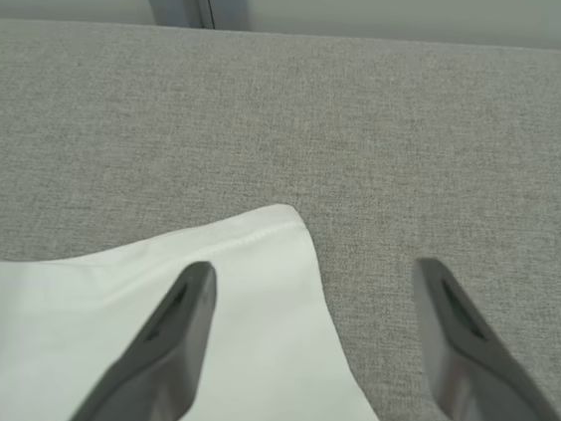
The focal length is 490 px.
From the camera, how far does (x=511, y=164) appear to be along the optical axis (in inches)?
8.64

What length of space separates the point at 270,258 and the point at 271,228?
12 millimetres

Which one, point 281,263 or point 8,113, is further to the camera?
point 8,113

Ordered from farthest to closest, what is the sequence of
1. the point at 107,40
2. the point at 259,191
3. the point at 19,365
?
the point at 107,40, the point at 259,191, the point at 19,365

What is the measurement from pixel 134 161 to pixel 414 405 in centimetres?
14.9

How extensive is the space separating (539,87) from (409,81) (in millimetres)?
66

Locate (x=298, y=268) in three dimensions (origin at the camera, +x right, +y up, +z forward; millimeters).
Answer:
(7, -22, 186)

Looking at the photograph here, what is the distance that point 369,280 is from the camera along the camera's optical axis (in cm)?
18.9

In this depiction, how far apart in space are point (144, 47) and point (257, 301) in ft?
0.492

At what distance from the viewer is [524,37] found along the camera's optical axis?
21.07 inches

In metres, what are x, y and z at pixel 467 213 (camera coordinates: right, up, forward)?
(0.078, -0.001, 0.205)

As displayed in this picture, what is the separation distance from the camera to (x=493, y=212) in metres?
0.206

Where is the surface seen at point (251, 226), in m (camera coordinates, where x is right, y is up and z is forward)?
(-0.012, -0.006, 0.194)

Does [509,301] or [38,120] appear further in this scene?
[38,120]

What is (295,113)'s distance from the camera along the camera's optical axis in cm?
23.2

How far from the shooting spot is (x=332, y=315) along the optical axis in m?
0.183

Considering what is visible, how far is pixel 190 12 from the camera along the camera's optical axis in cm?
57.2

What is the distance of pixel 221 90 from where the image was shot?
23.9 cm

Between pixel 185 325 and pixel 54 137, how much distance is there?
0.542ft

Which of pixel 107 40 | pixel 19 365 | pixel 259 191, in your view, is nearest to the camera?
pixel 19 365

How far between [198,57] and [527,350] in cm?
19.9

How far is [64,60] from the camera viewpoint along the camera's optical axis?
0.249 metres
